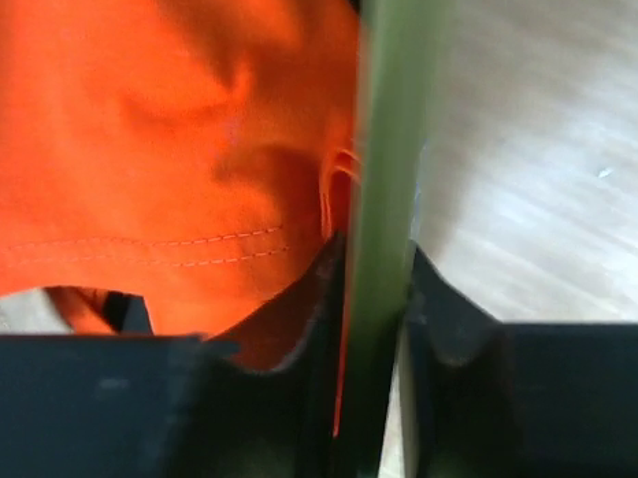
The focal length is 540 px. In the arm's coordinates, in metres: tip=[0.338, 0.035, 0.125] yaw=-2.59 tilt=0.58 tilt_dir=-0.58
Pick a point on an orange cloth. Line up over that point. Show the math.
Orange cloth: at (151, 34)
Where the gripper would land: (440, 142)
Gap right in the picture ≈ -0.098 m
Gap up in the picture ≈ 0.052 m
Picture right, in the arm's axes = (cos(yaw), sin(yaw)) = (cos(-2.59), sin(-2.59)) = (-0.852, -0.524)
Picture up, in the arm's axes = (-sin(yaw), cos(yaw)) = (0.524, -0.852)
Move = gap right · picture right + gap up · picture up = -0.098 · (-0.852, -0.524) + 0.052 · (0.524, -0.852) = (0.111, 0.007) m
Goal = tip + move = (0.338, 0.035) + (0.111, 0.007) = (0.449, 0.042) m
Length of the move = √(0.111² + 0.007²) = 0.111 m
Lined up before the move (within 0.02 m)? 0.111 ≥ 0.02, so no
